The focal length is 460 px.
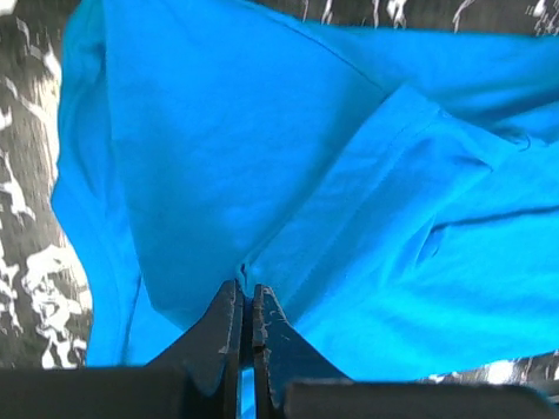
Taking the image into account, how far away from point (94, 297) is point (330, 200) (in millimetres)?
143

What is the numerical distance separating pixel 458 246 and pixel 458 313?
0.052m

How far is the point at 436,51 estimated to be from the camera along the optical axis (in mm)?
259

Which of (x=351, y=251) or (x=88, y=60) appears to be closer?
(x=88, y=60)

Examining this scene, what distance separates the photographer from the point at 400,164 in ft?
0.852

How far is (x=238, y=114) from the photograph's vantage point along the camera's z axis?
23.7 cm

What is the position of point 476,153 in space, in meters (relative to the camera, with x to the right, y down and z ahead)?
(0.110, -0.031, 0.263)

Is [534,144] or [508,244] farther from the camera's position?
[508,244]

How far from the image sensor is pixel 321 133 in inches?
9.83

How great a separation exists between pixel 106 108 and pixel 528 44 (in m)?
0.237

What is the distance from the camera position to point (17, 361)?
0.849 ft

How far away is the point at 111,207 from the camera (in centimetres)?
23.3

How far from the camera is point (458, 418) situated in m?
0.031

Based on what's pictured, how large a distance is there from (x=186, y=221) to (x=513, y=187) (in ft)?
0.697

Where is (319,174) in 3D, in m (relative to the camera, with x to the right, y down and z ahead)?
(0.021, -0.019, 0.252)

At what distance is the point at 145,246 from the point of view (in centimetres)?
22.8

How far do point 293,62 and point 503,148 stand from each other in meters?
0.133

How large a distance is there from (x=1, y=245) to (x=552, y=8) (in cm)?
33.3

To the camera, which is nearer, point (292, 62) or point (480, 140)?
point (292, 62)

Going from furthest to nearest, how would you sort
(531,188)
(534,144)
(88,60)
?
(531,188), (534,144), (88,60)

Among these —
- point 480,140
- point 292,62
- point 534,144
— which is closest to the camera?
point 292,62

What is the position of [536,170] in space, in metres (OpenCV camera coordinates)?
(0.165, -0.025, 0.304)

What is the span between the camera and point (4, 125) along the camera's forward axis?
0.218 m
